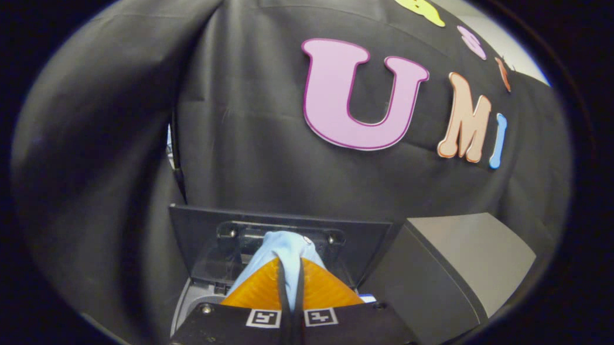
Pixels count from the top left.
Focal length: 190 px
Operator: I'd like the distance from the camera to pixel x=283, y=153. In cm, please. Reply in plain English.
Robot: The distance between the lens and pixel x=283, y=153 is 45.1 cm.
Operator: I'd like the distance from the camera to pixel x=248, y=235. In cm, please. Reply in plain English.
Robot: The distance between the lens and pixel x=248, y=235 is 24.7 cm.
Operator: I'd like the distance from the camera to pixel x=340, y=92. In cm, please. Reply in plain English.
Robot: The distance between the lens and pixel x=340, y=92 is 39.4 cm.
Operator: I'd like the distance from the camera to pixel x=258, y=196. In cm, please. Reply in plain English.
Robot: The distance between the lens and pixel x=258, y=196 is 48.4 cm.
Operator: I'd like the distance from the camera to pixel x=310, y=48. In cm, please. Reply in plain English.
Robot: The distance between the lens and pixel x=310, y=48 is 34.3 cm.
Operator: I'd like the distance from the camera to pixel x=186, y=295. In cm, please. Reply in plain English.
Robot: The distance between the lens and pixel x=186, y=295 is 23.8 cm.
